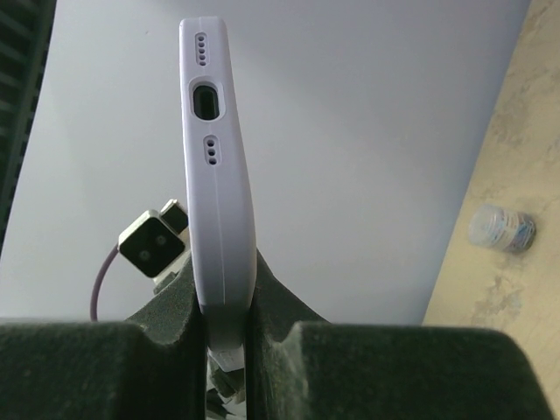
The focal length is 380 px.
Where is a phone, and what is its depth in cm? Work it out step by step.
Location: (217, 179)
Edge pixels: (187, 196), (250, 192)
Size in pixels = sqrt((250 - 187)**2 + (196 - 192)**2) = 63 px
Actual size ~ 1.3 cm
Depth = focal length * actual size / size in pixels = 380 * 1.3 / 63 = 7.8 cm
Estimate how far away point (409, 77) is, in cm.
71.8
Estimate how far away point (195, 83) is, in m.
0.086
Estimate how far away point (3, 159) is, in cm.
284.9
